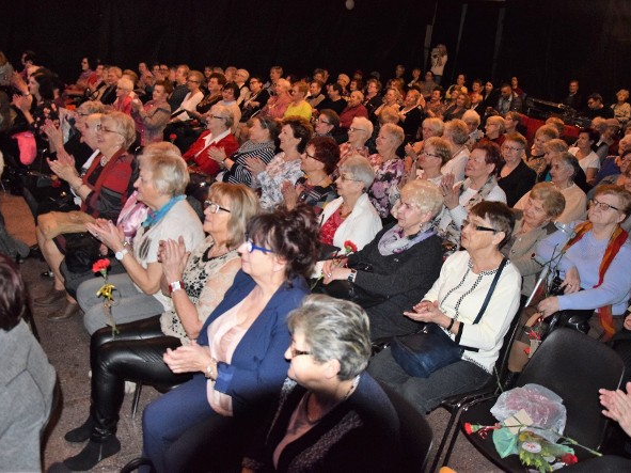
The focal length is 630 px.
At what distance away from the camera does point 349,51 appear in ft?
58.3

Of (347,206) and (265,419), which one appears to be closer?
(265,419)

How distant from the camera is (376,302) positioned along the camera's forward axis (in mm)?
3346

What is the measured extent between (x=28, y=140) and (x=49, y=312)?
2.65 meters

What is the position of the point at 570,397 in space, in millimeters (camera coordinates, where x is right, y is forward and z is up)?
(1134, 2792, -716)

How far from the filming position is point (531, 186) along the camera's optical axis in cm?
570

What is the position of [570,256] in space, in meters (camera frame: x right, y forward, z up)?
(1.58, 3.90, -0.13)

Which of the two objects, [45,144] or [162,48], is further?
[162,48]

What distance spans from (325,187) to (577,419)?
263cm

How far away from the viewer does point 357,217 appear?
409 centimetres

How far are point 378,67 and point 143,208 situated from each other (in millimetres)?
15499

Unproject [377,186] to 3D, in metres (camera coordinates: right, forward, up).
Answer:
(0.55, 5.55, 0.44)

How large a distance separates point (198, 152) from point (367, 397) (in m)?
4.54

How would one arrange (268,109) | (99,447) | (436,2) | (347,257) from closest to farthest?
1. (99,447)
2. (347,257)
3. (268,109)
4. (436,2)

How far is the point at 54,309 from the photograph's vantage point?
14.5 ft

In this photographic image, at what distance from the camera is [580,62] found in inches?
558

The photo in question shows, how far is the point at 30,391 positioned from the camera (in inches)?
83.7

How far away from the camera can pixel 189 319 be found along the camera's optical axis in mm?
2885

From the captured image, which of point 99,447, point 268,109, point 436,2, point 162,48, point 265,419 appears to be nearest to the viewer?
point 265,419

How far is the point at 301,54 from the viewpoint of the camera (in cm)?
1710

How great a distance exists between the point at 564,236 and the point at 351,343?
2465 millimetres

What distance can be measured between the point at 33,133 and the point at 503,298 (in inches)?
211
